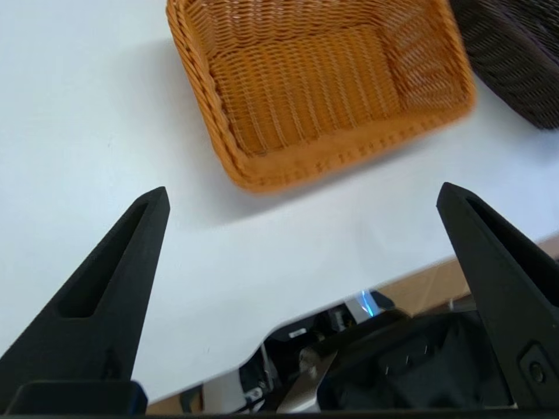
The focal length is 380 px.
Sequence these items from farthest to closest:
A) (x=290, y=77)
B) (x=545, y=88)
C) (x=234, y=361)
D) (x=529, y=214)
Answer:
(x=529, y=214), (x=545, y=88), (x=290, y=77), (x=234, y=361)

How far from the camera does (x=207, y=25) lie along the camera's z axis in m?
0.36

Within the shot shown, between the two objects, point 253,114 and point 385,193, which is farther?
point 385,193

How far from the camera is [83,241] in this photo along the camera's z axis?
14.11 inches

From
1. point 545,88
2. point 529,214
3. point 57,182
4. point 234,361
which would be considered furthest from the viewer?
point 529,214

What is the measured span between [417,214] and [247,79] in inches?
10.48

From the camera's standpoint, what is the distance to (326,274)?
43.2 centimetres

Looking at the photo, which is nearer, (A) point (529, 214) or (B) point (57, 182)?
(B) point (57, 182)

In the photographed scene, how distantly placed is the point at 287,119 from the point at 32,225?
0.28 meters

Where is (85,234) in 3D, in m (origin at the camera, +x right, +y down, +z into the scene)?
(-0.186, 0.024, 0.360)

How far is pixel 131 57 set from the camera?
0.39 m

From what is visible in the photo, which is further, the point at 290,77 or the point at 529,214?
the point at 529,214

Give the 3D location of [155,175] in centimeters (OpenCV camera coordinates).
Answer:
(-12.6, -3.5, 38.3)

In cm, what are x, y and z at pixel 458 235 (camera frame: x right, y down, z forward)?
(5.4, 0.8, 11.3)

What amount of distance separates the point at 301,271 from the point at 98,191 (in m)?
0.23

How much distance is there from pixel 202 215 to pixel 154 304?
0.334ft

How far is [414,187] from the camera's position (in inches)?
18.89

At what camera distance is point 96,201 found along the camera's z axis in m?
0.36

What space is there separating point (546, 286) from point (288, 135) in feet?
1.16

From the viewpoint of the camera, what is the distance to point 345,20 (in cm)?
44.0

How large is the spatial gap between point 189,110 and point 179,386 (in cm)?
28.4

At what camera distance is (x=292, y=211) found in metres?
0.42

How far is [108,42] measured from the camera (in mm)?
380
